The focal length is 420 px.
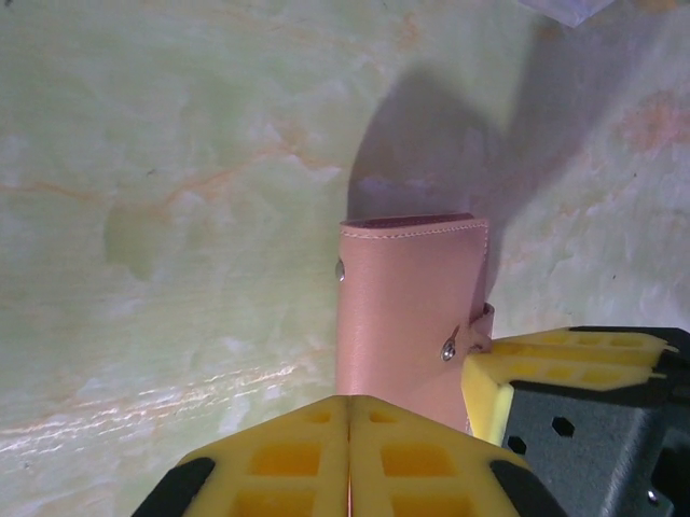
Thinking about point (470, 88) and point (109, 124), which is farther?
point (470, 88)

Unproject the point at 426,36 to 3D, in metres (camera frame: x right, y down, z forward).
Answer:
(0.031, -0.084, 0.159)

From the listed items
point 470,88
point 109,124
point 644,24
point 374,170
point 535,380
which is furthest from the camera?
point 644,24

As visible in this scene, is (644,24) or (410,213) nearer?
(410,213)

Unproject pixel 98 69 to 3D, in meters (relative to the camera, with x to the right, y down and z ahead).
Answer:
(-0.059, -0.046, 0.101)

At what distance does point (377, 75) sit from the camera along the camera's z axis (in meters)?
0.150

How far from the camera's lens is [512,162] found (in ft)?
0.673

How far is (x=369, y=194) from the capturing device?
0.513 ft

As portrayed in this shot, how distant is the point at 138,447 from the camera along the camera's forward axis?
122 millimetres

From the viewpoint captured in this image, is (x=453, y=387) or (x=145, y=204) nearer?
(x=145, y=204)

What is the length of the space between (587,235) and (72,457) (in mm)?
280

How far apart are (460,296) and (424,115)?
73 mm

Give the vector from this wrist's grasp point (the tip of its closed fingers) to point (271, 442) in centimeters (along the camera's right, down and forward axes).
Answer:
(-1.4, 0.1, -2.4)

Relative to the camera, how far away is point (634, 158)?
0.939 feet

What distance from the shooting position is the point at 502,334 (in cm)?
22.6

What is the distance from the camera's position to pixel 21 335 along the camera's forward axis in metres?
0.101

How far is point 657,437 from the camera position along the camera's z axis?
0.347 feet

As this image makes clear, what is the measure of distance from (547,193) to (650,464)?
0.152 m

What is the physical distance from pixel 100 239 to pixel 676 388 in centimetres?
15.3

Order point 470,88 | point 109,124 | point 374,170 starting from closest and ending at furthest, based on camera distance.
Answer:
point 109,124 → point 374,170 → point 470,88

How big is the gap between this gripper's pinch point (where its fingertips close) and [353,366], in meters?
0.049

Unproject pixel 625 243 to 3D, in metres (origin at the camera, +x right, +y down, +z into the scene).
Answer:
(0.201, -0.010, 0.301)

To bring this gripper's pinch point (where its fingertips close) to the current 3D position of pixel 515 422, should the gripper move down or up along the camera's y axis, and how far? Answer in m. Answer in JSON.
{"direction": "down", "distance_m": 0.020}

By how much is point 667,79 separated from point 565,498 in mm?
311

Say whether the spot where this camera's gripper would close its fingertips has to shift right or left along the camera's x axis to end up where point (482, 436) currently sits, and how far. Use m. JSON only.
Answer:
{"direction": "right", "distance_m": 0.045}

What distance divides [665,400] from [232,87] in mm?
141

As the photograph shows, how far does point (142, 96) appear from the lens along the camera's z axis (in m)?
0.108
